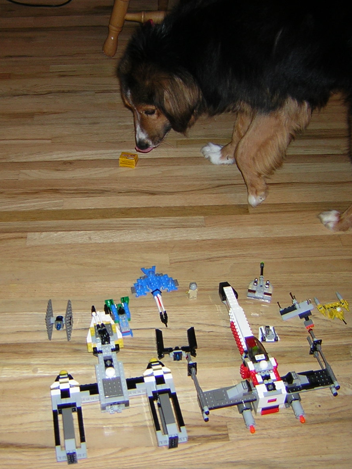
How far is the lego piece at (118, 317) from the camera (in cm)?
126.0
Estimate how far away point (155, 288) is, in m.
1.288
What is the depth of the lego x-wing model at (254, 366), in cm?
119.6
